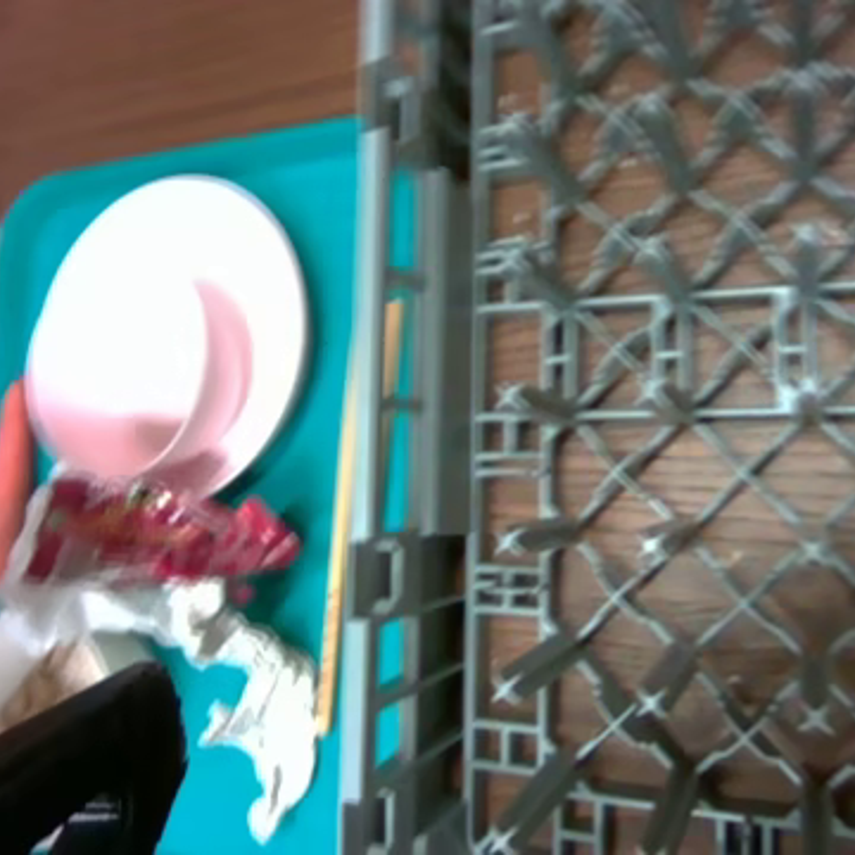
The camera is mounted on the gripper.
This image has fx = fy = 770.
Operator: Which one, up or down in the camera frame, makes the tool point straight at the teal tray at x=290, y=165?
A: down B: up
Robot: B
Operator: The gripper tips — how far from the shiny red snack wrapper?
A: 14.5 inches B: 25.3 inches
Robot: A
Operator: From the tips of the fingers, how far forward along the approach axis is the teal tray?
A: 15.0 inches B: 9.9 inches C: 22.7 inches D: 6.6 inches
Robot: A
